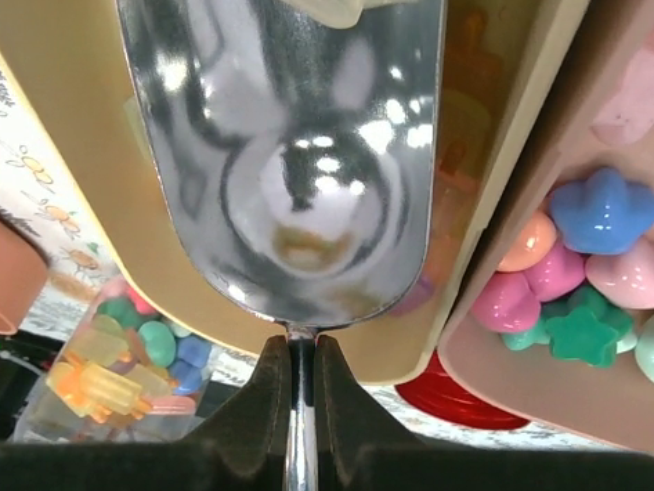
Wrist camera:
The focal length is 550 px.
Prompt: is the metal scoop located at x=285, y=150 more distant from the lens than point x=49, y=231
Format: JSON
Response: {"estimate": false}

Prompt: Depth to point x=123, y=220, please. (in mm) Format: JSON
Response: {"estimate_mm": 161}

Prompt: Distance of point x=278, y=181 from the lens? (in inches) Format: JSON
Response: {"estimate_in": 4.2}

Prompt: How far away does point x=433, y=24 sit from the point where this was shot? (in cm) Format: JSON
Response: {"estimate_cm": 8.9}

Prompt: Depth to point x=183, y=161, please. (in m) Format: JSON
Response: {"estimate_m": 0.109}

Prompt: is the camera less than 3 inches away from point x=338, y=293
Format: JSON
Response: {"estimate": false}

